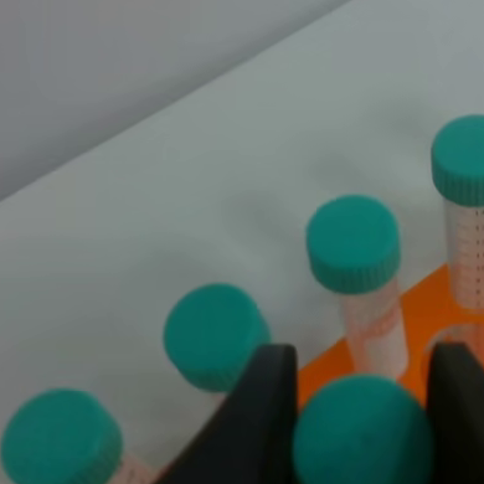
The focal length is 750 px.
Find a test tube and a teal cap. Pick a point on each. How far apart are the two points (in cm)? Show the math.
Test tube: pixel (475, 153), depth: about 17.3 cm
Teal cap: pixel (363, 444), depth: about 10.4 cm
Difference in the image plane: about 5.4 cm
Depth difference = 17.3 - 10.4 = 6.9 cm
Distance = sqrt(difference in the image plane^2 + depth difference^2) = sqrt(5.4^2 + 6.9^2) = 8.8 cm
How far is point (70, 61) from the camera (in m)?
0.332
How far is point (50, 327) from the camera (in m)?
0.297
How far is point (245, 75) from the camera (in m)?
0.371
